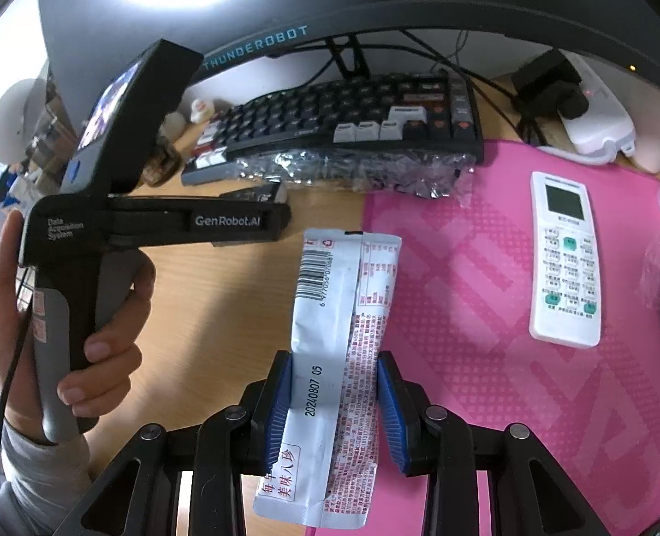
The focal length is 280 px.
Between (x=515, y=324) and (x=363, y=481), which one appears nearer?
(x=363, y=481)

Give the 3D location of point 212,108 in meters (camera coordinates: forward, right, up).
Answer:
(0.389, -0.193, 0.268)

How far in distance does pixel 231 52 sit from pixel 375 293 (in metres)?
0.160

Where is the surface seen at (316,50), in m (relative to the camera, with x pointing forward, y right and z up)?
(0.265, -0.016, 0.260)

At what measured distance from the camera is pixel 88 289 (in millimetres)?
93

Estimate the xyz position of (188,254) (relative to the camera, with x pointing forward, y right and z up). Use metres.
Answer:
(0.243, -0.131, 0.014)

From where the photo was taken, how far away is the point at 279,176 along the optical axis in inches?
9.18

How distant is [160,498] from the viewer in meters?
0.043

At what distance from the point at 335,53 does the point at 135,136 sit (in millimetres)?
262

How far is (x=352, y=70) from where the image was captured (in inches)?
10.90

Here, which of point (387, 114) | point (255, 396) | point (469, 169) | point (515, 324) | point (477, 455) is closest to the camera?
point (477, 455)

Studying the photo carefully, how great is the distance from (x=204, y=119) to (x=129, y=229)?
1.320ft

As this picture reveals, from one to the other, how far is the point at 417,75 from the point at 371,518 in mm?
335

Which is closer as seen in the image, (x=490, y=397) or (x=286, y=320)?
(x=490, y=397)

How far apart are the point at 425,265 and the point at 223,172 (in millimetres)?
218

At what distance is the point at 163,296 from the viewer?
0.753 ft

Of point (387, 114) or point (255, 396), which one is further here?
point (387, 114)

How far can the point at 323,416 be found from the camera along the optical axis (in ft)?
0.359

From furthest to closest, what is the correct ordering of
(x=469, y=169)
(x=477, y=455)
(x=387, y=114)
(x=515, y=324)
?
(x=387, y=114) > (x=469, y=169) > (x=515, y=324) > (x=477, y=455)

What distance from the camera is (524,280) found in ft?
0.462

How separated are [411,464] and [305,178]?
0.211 metres

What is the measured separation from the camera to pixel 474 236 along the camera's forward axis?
16.4 cm

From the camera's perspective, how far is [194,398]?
17.3 cm
